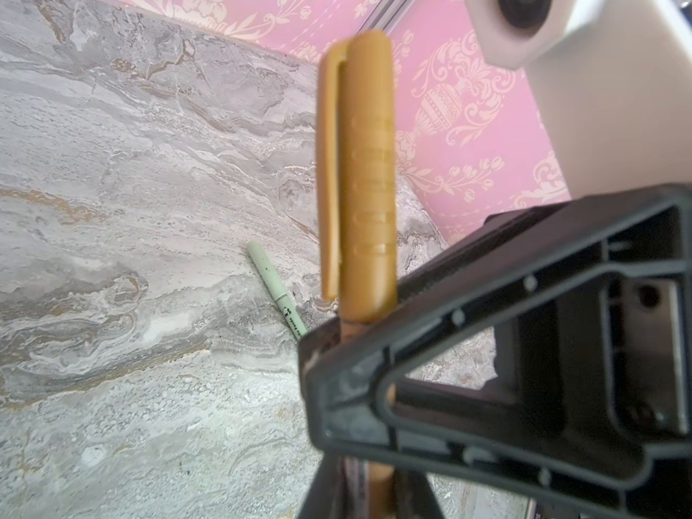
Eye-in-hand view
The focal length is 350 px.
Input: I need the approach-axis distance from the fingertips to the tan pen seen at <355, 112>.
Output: 1.4 centimetres
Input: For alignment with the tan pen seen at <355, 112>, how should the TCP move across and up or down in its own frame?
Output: left 0.3 centimetres and up 7.9 centimetres
